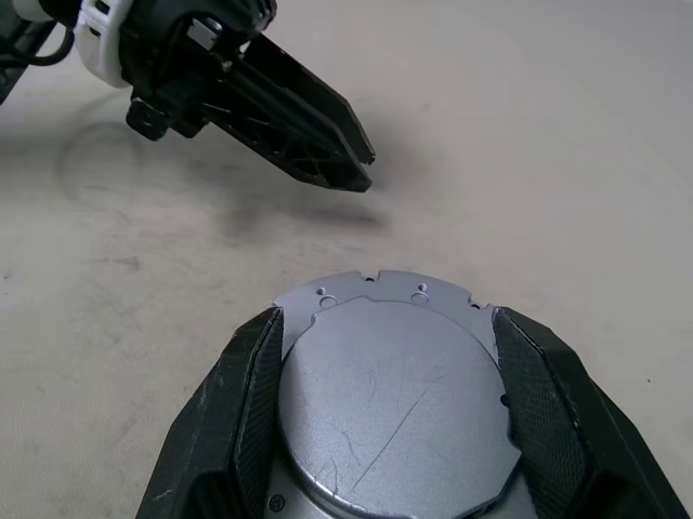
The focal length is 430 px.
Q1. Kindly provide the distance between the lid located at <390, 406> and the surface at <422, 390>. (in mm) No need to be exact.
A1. 8 millimeters.

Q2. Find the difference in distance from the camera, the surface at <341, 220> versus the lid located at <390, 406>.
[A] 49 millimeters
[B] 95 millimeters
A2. [B]

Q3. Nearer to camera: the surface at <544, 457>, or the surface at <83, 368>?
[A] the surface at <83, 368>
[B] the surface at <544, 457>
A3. [B]

